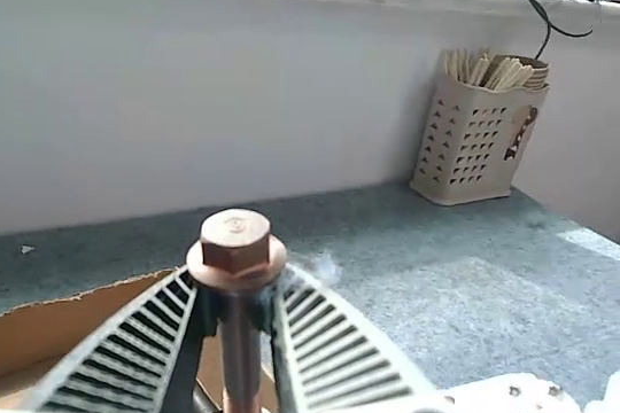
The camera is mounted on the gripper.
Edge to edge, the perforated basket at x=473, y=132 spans 13.9 cm.
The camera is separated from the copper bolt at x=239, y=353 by 12.5 cm.
